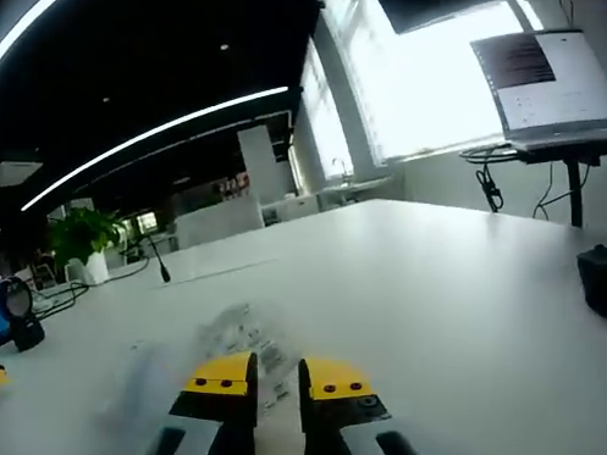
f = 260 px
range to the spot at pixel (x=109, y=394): 5.6 inches
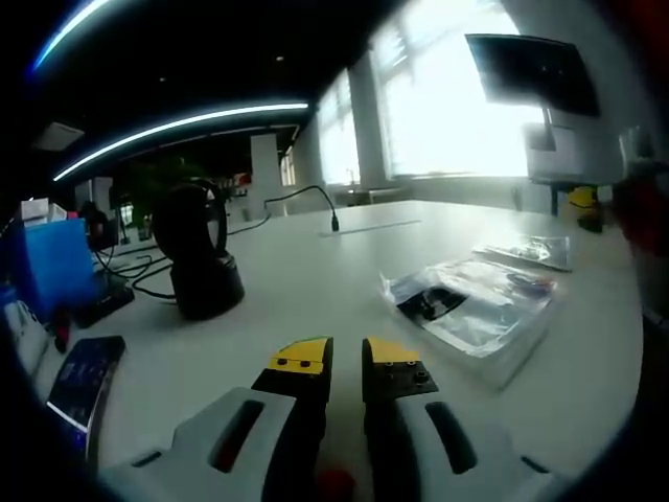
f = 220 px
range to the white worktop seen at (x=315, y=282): 9.9 inches
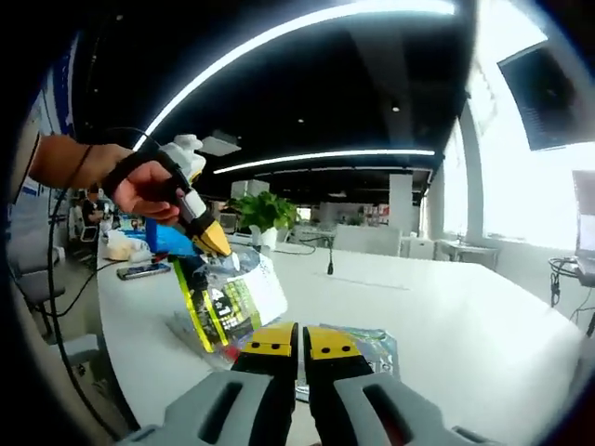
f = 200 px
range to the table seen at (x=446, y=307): 12.7 inches
